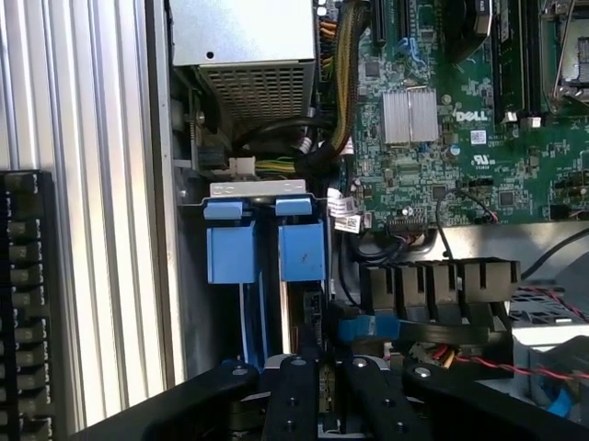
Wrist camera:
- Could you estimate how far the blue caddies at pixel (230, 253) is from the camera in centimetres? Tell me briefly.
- The camera is 16.9 cm from the blue caddies at pixel (230, 253).
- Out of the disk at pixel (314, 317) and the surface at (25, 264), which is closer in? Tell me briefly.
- That's the disk at pixel (314, 317).
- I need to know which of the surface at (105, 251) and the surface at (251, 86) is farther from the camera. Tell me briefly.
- The surface at (105, 251) is further.
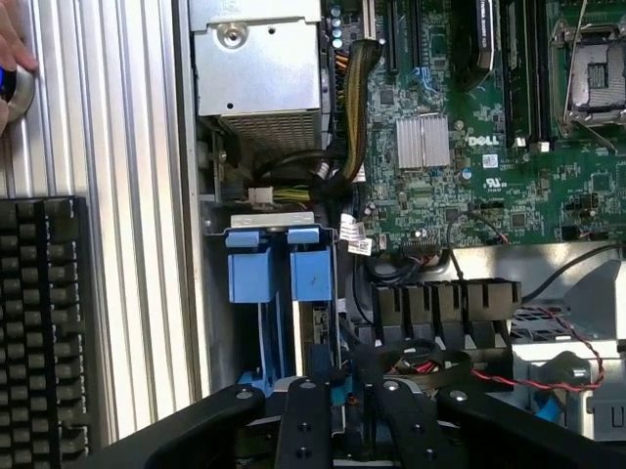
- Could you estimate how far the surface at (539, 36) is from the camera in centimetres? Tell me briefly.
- The camera is 32.4 cm from the surface at (539, 36).
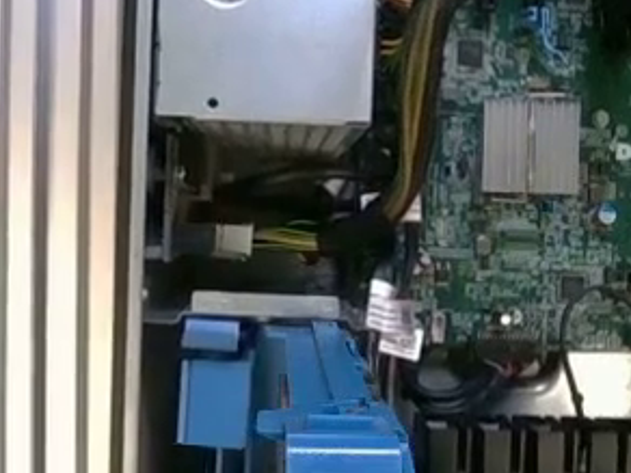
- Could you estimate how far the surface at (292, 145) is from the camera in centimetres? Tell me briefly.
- The camera is 29.4 cm from the surface at (292, 145).
